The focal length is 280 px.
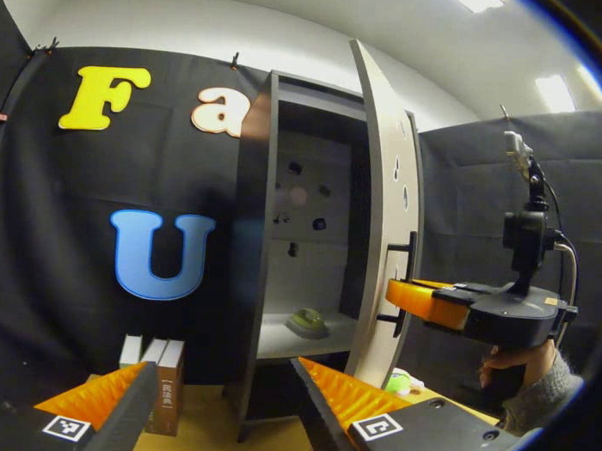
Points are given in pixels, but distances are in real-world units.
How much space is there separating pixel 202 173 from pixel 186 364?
74.8 centimetres

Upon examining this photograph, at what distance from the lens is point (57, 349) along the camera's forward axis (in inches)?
20.91

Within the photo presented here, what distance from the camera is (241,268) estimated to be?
1.906 feet

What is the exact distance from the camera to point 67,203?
1.944 feet

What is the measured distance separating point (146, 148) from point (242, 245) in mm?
496

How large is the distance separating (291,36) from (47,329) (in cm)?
186.8

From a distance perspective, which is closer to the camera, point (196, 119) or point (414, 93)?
point (196, 119)

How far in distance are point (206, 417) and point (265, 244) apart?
21.75 inches

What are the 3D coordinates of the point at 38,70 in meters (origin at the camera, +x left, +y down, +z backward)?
(0.859, -0.687, -0.481)

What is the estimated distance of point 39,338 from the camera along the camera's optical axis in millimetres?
494

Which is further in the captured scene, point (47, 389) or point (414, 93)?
point (414, 93)

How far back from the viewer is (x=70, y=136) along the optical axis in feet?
1.927

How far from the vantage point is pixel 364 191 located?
86.1 cm

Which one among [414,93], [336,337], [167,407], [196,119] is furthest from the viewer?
[414,93]

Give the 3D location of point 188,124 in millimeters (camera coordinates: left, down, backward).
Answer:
(352, -394, -806)

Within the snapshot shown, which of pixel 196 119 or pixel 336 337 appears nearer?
pixel 336 337

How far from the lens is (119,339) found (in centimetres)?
66.3

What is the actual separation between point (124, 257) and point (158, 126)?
0.495 metres

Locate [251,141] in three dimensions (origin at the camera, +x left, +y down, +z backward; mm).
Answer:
(110, -232, -630)

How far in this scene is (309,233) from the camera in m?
0.867

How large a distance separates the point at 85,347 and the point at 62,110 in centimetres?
91.6

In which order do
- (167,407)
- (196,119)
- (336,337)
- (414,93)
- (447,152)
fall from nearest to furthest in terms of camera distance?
(167,407) < (336,337) < (196,119) < (447,152) < (414,93)

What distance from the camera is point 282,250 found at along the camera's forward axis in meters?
0.814
